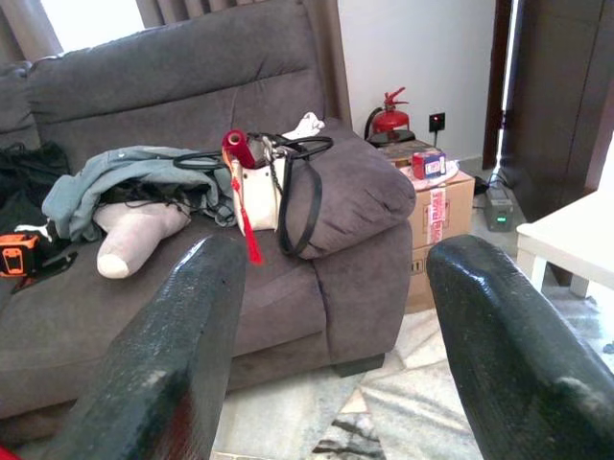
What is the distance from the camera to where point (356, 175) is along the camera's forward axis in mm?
793

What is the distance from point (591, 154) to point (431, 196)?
41.6 centimetres

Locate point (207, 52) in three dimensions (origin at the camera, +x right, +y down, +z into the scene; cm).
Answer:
(-28.5, -49.7, 108.2)

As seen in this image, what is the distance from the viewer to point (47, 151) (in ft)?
3.455

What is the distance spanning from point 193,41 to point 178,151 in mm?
343

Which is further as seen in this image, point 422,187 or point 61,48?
point 61,48

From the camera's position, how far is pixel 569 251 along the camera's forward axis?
83.8cm

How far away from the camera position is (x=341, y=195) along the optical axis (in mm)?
771

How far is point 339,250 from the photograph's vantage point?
78.5 cm

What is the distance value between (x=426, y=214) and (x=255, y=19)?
0.725 m

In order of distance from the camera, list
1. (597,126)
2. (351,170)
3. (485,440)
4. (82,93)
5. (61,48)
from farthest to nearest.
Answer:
(61,48)
(82,93)
(597,126)
(351,170)
(485,440)

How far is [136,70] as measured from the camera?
1072 mm

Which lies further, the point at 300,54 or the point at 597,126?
the point at 300,54

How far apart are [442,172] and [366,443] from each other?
2.267 ft

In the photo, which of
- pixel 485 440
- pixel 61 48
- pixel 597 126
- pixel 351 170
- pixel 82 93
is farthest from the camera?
pixel 61 48

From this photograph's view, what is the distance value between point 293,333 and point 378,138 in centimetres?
81.4

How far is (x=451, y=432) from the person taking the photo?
2.838ft

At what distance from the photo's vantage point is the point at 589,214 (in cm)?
93.9

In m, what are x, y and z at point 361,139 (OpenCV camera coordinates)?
(0.133, -0.233, 1.002)

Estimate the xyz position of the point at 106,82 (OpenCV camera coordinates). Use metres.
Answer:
(-0.565, -0.408, 1.072)

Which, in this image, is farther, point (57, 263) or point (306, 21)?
point (306, 21)

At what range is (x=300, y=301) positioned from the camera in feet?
2.693

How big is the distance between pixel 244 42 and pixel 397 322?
0.865 meters
